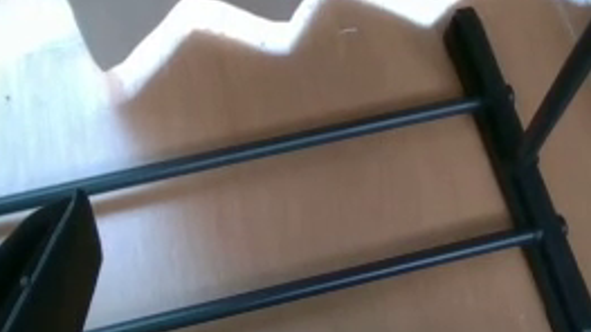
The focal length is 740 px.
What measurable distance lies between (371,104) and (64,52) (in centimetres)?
37.1

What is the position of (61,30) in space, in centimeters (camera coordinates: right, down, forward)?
(-27.9, -16.1, 92.3)

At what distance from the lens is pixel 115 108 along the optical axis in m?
0.87

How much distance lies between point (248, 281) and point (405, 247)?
173 mm

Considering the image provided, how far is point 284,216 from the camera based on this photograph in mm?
809

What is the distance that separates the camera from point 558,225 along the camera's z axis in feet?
2.51

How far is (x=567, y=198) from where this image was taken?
0.81 m

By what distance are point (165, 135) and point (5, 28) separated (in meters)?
0.25

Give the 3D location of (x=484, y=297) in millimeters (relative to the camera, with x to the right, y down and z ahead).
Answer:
(201, 139, 762)

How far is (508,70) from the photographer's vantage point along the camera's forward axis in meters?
0.90

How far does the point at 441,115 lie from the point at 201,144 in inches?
10.86

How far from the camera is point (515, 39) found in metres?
0.92

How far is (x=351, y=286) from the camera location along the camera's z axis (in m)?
0.76

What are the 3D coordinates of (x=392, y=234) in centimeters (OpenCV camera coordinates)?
(10.7, 7.5, 79.6)

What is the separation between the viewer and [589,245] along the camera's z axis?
787 mm

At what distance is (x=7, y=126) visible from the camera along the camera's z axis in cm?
86.1

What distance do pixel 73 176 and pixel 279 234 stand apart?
0.781 feet

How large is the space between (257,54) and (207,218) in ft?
0.72
